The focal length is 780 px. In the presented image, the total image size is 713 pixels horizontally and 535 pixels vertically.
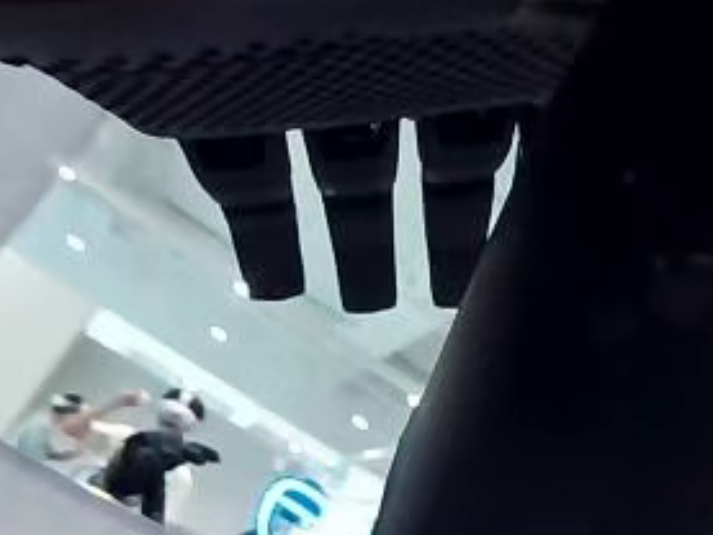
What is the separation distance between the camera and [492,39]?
0.064 meters

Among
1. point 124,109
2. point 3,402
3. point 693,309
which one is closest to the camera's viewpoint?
point 693,309

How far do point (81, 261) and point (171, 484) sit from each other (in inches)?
6.66

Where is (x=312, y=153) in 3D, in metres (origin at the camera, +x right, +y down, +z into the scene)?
(-0.007, -0.019, 0.138)

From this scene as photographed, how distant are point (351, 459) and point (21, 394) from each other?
0.747 ft

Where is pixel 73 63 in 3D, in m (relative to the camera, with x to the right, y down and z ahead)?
(-0.023, -0.016, 0.071)

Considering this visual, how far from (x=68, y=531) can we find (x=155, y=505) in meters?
0.056

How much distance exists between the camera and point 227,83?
77 mm

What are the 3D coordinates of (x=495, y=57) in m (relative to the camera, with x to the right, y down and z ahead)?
(0.012, -0.017, 0.068)

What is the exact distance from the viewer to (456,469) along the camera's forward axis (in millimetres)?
64

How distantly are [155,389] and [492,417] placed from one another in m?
0.530

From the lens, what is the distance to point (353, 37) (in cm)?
6.6

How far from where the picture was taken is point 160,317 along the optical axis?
0.581 meters

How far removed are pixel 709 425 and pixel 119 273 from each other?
22.21 inches

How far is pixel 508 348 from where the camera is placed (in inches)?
2.33

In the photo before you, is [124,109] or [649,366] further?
[124,109]

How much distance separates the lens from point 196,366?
577 millimetres

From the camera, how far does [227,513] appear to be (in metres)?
0.546

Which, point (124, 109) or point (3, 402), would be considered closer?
point (124, 109)

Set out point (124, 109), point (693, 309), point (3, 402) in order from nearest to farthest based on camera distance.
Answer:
point (693, 309) < point (124, 109) < point (3, 402)

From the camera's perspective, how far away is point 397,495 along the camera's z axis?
7.1 cm
